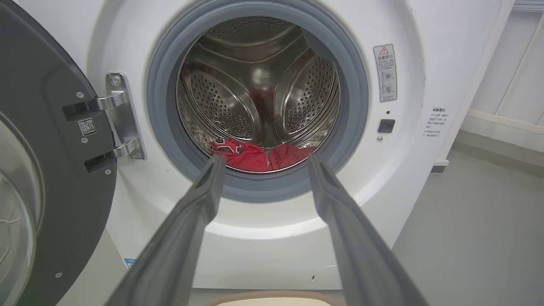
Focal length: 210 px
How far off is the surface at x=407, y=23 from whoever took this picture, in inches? 10 in
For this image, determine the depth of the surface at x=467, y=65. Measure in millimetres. 273 mm
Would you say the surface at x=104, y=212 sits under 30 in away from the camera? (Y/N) Y
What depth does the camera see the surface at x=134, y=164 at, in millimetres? 361 mm
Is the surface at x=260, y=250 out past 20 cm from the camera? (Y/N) Y
